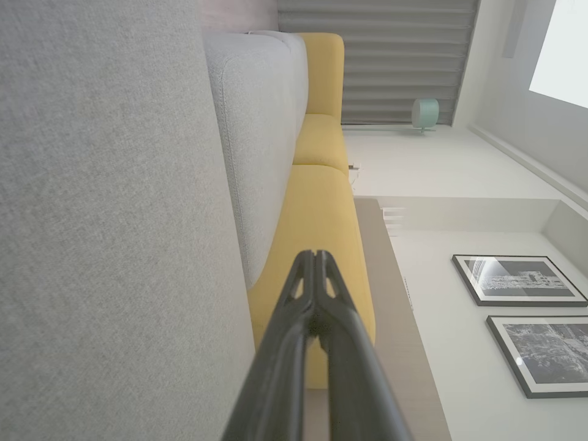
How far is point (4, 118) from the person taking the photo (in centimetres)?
12.3

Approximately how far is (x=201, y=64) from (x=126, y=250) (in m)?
0.240

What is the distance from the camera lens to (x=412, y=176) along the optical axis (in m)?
2.335

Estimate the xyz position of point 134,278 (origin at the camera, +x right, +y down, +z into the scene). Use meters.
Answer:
(-0.106, 0.039, 0.202)

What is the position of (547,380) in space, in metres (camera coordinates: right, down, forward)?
(1.017, 0.644, 1.075)

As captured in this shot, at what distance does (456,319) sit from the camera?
4.654 ft

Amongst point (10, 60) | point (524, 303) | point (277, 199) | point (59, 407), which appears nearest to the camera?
point (10, 60)

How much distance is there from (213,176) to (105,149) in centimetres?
18.2

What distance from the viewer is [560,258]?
1.784 meters

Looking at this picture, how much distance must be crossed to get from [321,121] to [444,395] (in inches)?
83.25

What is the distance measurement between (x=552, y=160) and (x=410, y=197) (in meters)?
1.398

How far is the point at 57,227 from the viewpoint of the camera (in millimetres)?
147

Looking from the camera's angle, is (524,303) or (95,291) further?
(524,303)

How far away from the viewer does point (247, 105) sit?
0.602 meters

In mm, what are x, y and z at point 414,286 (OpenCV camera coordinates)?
(684, 374, 1642)

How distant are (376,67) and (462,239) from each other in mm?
2355

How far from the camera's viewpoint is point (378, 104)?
3.618 metres

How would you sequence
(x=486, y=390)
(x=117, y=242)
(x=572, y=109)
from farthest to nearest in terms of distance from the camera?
(x=572, y=109) → (x=486, y=390) → (x=117, y=242)

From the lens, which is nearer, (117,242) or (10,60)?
(10,60)

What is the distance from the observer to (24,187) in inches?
5.17

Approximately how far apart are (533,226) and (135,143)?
8.576ft

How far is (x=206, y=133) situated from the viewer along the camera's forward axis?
0.341 metres

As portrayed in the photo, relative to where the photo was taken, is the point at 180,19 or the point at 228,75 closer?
the point at 180,19
